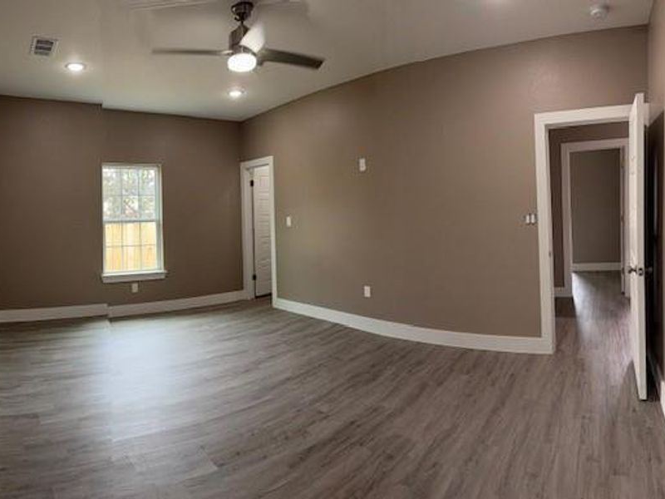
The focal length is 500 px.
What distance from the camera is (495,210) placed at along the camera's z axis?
4.36 metres

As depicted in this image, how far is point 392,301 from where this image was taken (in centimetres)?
506

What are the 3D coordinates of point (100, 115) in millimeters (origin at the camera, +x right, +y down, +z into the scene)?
(-2920, -1694, 6265)

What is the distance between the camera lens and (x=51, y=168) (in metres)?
5.93

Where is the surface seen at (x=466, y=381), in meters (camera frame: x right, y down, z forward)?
(0.98, 0.96, 3.62)

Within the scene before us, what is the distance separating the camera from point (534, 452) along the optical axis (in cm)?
254

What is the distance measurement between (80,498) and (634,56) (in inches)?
183

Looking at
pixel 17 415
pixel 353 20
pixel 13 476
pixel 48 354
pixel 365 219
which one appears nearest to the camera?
pixel 13 476

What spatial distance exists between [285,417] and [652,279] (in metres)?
2.87

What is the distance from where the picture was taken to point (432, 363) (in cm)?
410

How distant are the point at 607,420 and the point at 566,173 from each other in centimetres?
502

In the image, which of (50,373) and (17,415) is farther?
(50,373)

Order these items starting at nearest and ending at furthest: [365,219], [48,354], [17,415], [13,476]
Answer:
[13,476]
[17,415]
[48,354]
[365,219]

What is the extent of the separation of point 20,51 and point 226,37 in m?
1.80

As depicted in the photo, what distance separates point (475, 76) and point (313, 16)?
1615 mm

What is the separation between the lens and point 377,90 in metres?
5.09

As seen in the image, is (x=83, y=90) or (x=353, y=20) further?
(x=83, y=90)

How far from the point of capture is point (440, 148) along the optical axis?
462 cm

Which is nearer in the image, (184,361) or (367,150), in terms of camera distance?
(184,361)

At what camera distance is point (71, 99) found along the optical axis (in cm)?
589

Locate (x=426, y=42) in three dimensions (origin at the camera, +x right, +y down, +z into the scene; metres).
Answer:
(0.79, -1.74, 4.20)

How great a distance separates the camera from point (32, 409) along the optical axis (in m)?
3.26

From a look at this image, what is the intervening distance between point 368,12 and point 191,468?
3148mm
